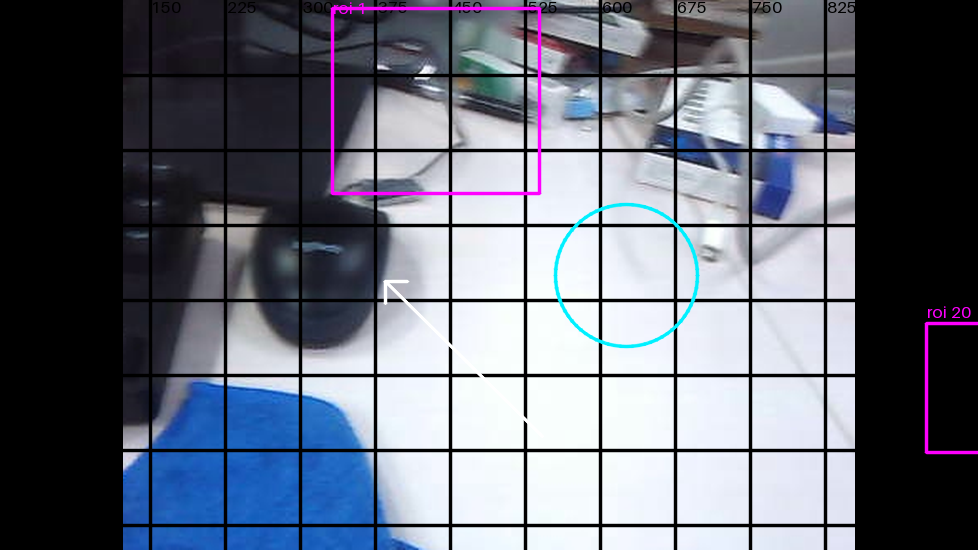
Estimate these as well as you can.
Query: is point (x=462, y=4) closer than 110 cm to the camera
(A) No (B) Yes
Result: B
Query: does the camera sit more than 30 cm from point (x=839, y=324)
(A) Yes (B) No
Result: A
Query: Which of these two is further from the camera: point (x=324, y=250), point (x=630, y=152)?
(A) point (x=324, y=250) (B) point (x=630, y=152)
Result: B
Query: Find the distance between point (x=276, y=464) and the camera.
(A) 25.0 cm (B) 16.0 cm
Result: A
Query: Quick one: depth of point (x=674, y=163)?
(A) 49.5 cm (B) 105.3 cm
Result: A
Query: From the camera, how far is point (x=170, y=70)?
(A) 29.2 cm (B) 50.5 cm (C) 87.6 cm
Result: B
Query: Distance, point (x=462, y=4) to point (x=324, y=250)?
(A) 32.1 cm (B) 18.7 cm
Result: A
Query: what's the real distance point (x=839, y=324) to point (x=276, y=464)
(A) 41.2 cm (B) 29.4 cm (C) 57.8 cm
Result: B
